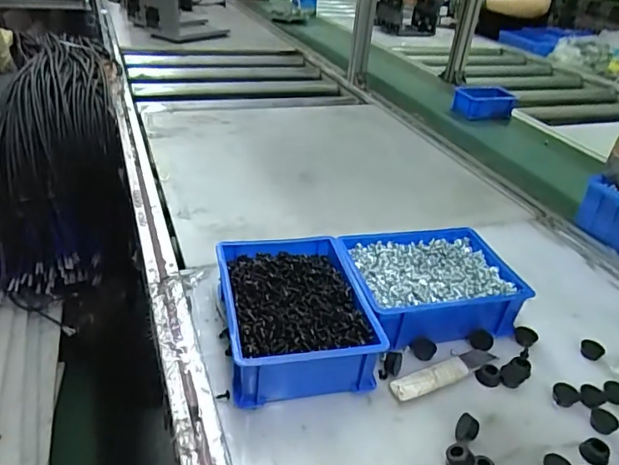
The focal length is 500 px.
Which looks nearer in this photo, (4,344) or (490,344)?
(490,344)

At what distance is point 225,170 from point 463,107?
2.249 feet

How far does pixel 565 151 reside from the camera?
45.34 inches

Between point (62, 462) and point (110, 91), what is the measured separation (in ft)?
2.79

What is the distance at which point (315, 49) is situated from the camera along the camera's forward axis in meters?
1.80

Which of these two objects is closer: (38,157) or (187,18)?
(38,157)

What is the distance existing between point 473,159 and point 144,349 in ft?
2.99

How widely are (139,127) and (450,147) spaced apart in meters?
0.64

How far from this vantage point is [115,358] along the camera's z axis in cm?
124.6

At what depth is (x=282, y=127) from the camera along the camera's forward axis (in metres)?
1.01

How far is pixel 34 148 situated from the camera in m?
0.99

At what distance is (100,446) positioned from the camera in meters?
1.20

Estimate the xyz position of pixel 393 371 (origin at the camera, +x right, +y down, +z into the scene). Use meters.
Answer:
(0.086, 0.142, 0.510)

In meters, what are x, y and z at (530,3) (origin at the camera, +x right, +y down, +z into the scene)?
(0.981, -1.016, 2.215)

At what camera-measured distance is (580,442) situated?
468 millimetres

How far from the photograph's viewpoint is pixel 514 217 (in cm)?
83.4

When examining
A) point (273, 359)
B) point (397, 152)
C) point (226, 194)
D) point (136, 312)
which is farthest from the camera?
point (136, 312)

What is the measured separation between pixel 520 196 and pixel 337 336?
581 millimetres

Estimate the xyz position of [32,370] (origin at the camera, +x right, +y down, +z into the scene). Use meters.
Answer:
(-0.528, 0.264, 0.952)

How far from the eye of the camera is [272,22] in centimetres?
202.2

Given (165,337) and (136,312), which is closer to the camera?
(165,337)

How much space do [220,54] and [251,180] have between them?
91.7 centimetres

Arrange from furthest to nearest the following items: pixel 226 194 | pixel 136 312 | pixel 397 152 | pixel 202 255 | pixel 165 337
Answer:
pixel 136 312, pixel 397 152, pixel 226 194, pixel 202 255, pixel 165 337
